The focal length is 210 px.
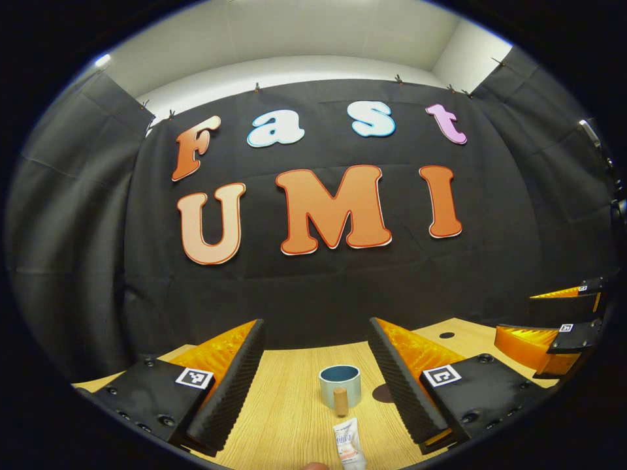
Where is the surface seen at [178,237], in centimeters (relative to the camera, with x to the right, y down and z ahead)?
(-53.9, 1.0, 71.2)

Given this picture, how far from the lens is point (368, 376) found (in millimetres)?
402

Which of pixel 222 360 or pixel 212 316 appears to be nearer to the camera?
pixel 222 360

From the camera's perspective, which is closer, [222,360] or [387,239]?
[222,360]

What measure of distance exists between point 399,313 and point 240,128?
1.069 metres

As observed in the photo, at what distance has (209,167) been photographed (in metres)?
0.740

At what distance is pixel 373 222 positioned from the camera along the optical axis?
28.10 inches

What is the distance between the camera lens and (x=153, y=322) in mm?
649

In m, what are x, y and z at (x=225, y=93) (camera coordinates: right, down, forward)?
(-0.482, -0.882, 0.813)

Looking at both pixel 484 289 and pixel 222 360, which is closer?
pixel 222 360

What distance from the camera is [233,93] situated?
814 millimetres

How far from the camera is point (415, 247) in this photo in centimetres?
70.6

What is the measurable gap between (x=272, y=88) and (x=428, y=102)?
0.799 m

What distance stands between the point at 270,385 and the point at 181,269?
0.586m

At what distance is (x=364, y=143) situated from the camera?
74.1 cm

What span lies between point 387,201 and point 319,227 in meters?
0.274

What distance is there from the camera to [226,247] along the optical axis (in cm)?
70.9

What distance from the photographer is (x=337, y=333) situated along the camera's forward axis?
68.2 cm

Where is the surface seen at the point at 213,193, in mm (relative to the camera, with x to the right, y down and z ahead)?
(-385, -184, 732)

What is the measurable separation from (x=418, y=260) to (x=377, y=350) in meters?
0.689

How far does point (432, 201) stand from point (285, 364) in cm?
83.5
